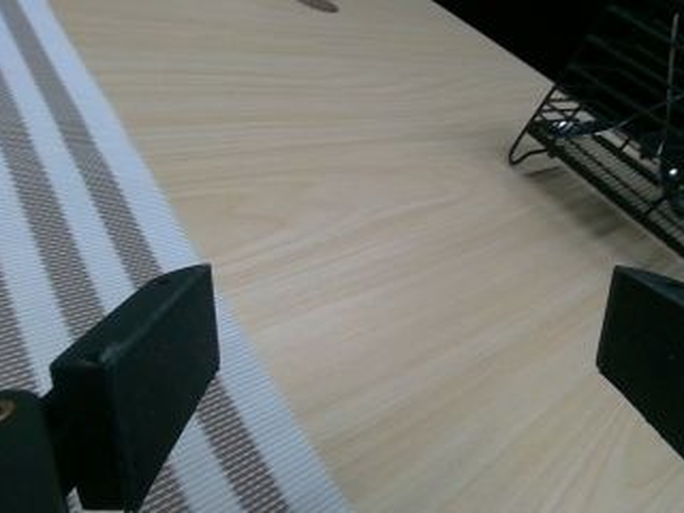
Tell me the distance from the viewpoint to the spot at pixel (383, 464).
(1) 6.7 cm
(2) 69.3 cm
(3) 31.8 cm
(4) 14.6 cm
4
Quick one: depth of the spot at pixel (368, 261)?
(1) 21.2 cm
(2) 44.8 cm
1
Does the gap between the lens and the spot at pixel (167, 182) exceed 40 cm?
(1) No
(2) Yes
1
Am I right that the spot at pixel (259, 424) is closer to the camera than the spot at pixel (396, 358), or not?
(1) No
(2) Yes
2
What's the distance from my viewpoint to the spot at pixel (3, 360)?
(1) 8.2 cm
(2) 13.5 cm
2
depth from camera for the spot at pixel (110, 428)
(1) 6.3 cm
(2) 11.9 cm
1
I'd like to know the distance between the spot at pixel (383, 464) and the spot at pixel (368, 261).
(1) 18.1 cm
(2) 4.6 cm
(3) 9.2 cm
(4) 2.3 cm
3
